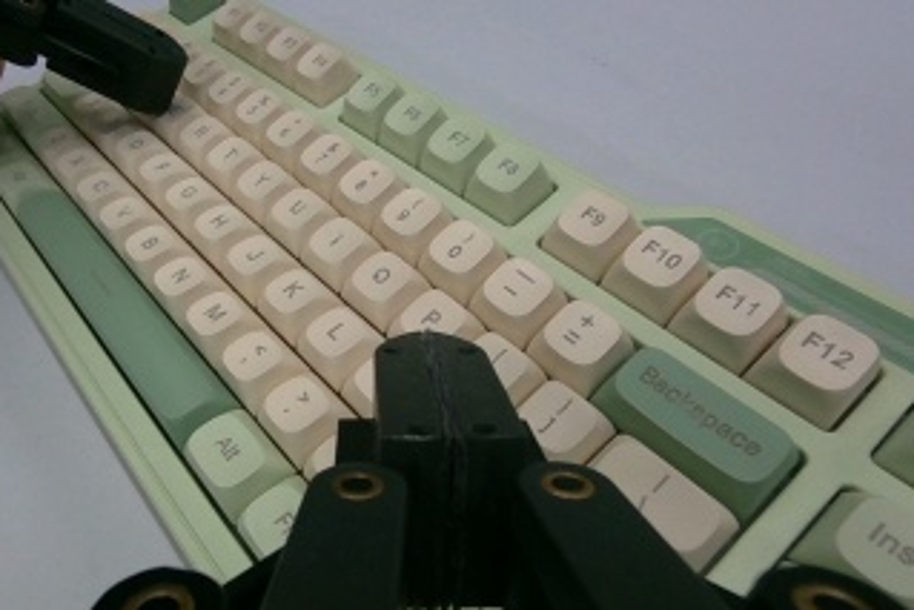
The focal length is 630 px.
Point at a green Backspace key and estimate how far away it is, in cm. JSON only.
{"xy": [694, 410], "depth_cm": 12.2}
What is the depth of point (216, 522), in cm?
13.4
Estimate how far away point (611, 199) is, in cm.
15.3
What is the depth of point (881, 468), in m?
0.12
